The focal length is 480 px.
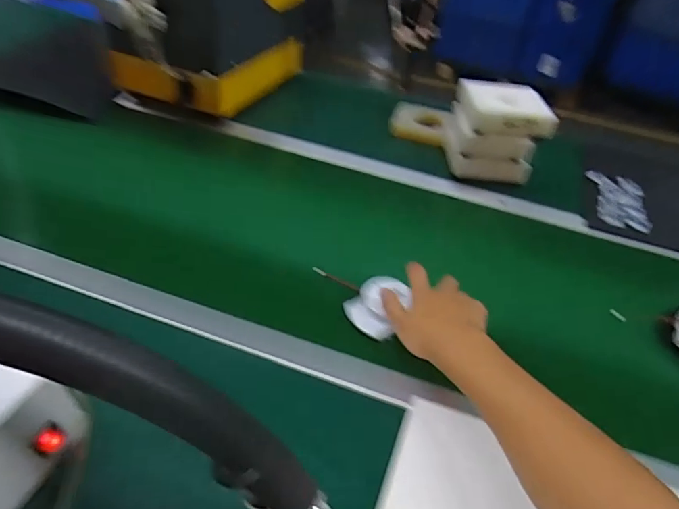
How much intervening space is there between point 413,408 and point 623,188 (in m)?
0.668

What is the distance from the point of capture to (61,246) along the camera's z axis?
85.4 cm

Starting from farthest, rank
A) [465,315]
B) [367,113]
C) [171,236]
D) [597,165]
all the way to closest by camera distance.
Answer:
[597,165] → [367,113] → [171,236] → [465,315]

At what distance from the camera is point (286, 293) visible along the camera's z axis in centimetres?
101.0

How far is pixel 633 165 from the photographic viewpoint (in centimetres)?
116.8

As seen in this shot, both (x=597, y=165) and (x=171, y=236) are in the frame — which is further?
(x=597, y=165)

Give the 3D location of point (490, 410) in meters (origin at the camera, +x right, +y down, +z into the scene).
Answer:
(0.128, 0.131, 0.400)

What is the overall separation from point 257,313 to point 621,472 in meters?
0.771

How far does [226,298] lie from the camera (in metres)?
0.982

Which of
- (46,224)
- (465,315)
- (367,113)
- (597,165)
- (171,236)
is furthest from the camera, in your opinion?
(597,165)

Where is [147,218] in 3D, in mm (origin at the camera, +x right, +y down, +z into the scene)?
(-355, -67, 924)

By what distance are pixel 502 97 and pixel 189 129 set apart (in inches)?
23.59

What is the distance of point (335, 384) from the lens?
0.524m

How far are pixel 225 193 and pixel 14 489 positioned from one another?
652 millimetres

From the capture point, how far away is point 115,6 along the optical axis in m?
0.825

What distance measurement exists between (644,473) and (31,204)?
0.941 metres

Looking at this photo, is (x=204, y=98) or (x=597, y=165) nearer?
(x=204, y=98)

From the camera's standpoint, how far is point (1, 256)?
65.7 centimetres

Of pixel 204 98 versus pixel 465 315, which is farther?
pixel 204 98

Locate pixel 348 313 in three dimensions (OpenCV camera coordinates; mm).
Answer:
(13, 75, 612)

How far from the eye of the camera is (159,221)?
3.067ft

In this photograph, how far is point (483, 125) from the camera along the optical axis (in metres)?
0.822

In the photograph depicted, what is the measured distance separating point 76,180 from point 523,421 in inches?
32.47
